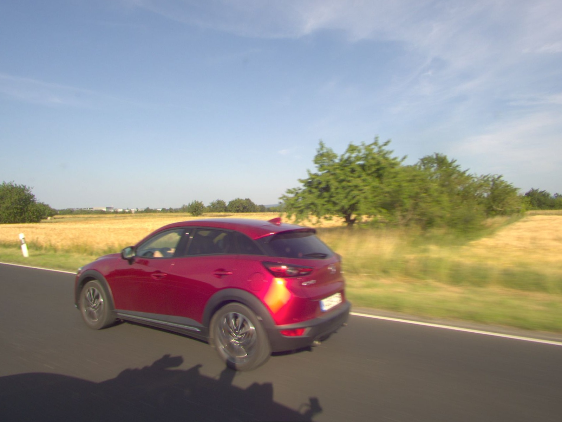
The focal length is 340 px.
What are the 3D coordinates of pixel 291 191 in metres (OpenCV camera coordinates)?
(0.61, -1.15, 20.80)

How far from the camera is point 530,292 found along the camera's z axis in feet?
24.3

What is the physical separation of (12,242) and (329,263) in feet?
77.1

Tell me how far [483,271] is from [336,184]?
413 inches

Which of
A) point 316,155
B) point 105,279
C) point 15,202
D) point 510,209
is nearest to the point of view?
point 105,279

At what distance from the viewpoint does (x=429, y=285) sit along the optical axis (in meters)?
8.18

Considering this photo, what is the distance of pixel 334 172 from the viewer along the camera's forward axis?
18926 millimetres

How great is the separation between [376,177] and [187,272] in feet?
54.3

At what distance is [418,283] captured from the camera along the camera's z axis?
329 inches

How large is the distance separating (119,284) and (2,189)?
7197 cm

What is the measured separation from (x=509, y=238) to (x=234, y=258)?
15.9 m

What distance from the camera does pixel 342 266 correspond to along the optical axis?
10.6ft

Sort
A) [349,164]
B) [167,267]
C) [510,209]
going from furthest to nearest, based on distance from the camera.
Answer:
[510,209], [349,164], [167,267]

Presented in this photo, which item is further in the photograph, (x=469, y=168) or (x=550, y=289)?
(x=469, y=168)

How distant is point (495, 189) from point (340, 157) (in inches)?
1005

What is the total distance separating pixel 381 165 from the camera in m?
17.6

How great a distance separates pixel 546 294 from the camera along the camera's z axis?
720 cm

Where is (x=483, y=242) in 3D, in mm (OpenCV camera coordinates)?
(8383, 1251, 14344)

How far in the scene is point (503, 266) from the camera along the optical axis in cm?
920

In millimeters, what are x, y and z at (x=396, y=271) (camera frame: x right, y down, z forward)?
(3040, 1537, 9082)

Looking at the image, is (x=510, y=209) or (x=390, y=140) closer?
(x=390, y=140)

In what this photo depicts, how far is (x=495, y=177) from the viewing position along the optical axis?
119 ft

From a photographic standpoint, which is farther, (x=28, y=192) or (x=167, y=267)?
(x=28, y=192)
